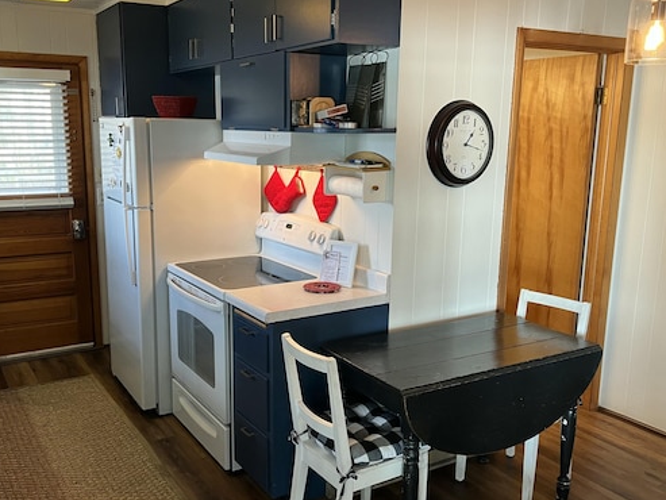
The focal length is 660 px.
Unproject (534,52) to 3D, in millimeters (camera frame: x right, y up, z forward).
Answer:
(1167, 1151, 3908)

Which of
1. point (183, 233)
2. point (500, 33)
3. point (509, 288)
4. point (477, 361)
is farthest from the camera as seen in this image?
point (509, 288)

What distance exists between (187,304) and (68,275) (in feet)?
5.59

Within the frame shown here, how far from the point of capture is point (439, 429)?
2.29 m

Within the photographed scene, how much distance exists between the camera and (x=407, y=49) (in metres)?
2.72

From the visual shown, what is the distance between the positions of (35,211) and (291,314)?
101 inches

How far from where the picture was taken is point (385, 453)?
234 centimetres

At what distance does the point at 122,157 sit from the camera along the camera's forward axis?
3.46 meters

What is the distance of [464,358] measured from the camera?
2521mm

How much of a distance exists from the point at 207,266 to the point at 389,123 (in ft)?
4.18

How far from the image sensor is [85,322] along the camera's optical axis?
15.3ft

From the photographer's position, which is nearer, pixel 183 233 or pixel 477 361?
pixel 477 361

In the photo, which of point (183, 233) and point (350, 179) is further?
point (183, 233)

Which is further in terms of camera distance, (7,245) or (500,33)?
(7,245)

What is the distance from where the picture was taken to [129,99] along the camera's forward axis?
3.90 meters

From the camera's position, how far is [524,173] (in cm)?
405

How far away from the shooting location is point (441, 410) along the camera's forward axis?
7.46ft

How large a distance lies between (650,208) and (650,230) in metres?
0.11

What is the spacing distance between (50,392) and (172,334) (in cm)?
99

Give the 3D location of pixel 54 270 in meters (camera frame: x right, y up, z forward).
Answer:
(-1.94, -0.15, 4.50)

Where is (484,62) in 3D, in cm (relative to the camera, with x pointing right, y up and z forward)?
(67, 83, 297)

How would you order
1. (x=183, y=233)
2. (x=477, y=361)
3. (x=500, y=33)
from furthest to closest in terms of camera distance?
1. (x=183, y=233)
2. (x=500, y=33)
3. (x=477, y=361)

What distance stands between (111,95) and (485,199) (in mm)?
2480
